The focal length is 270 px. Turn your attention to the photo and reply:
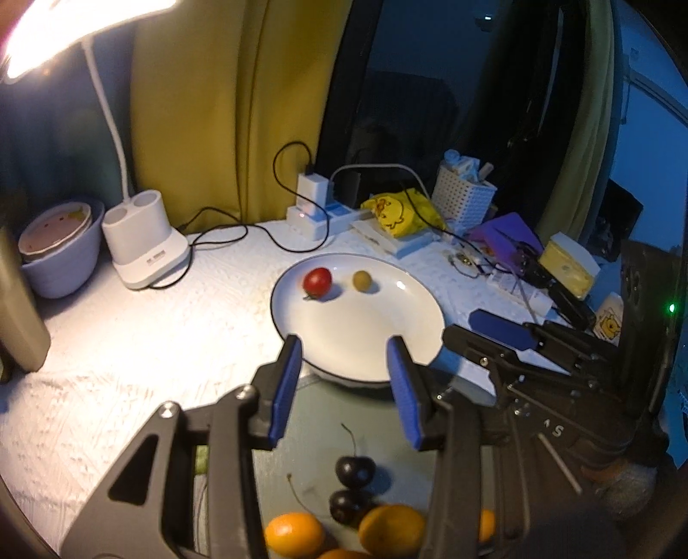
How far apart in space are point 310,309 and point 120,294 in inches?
9.13

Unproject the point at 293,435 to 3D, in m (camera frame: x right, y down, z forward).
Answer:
(-0.037, 0.120, 0.172)

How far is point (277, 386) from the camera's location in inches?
3.19

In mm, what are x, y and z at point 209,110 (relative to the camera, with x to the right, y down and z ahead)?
(-156, -196, 234)

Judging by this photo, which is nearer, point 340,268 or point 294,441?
point 294,441

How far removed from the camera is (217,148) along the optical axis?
0.28m

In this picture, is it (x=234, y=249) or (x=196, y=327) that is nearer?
(x=196, y=327)

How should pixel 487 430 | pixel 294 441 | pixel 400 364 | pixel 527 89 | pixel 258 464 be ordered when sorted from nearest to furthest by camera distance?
1. pixel 487 430
2. pixel 400 364
3. pixel 258 464
4. pixel 294 441
5. pixel 527 89

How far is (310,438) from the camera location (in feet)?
0.57

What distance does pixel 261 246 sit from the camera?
0.36 metres

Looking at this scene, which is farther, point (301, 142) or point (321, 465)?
point (301, 142)

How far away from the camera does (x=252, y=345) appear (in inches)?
9.14

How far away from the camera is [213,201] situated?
34.6cm

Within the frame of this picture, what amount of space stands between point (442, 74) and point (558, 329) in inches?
24.99

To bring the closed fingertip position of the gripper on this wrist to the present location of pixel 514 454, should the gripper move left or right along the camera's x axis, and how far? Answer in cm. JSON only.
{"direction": "right", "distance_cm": 4.8}

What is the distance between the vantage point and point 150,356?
0.620 ft

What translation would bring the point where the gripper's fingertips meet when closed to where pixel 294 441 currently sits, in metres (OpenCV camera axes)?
(-0.036, 0.089, 0.038)

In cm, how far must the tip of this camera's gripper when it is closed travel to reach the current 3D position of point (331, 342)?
11.8

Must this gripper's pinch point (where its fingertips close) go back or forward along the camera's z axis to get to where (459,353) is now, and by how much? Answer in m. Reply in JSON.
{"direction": "forward", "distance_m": 0.028}

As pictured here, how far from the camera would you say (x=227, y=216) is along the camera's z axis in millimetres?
376

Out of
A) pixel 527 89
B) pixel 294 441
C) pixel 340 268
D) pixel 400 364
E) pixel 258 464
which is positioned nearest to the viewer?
pixel 400 364

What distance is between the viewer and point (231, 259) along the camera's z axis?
0.32 meters

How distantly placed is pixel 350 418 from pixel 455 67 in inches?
30.40

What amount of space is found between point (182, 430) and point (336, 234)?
37.3 cm

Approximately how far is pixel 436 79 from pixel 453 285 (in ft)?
1.65

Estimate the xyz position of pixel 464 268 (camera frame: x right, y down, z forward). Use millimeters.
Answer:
(203, -15, 405)

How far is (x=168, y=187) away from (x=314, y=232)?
22.2 cm
